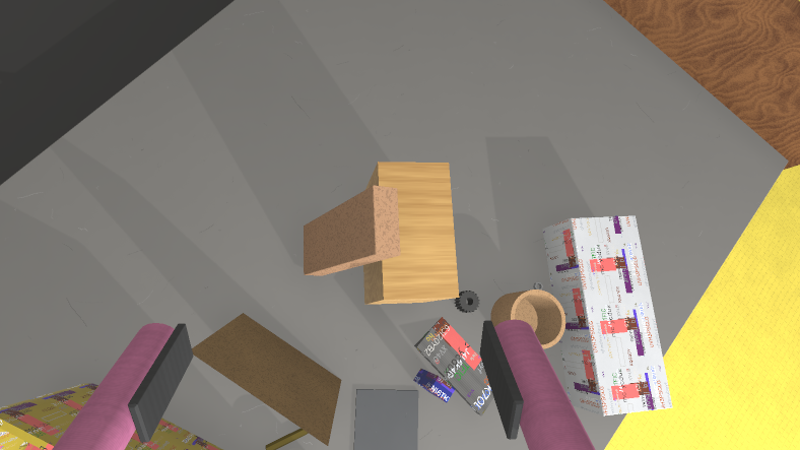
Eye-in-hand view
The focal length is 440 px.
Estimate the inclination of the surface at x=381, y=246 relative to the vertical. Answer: 71°
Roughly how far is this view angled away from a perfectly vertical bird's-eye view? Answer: 17°
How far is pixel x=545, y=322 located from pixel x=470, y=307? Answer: 0.092 meters
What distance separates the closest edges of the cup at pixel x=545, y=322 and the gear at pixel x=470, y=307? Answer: 0.023 meters
